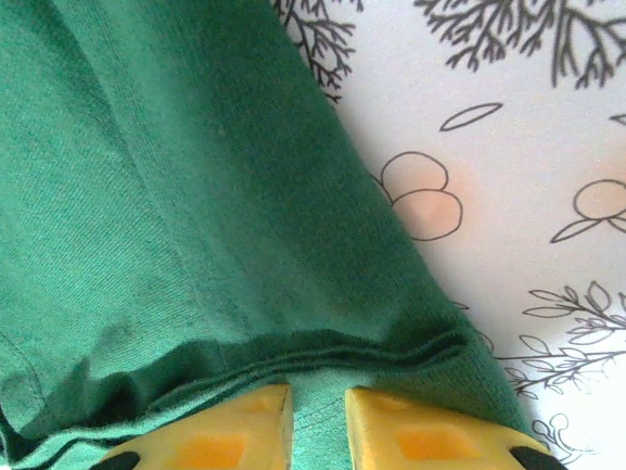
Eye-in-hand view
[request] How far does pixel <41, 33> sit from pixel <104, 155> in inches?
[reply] about 0.9 inches
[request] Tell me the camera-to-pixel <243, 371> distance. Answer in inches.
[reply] about 3.8 inches
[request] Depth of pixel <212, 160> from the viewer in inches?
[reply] about 2.7 inches
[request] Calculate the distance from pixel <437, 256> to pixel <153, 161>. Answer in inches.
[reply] about 2.1 inches
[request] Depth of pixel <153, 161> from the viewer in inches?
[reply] about 3.0 inches
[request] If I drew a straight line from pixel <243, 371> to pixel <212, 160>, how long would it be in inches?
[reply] about 2.0 inches
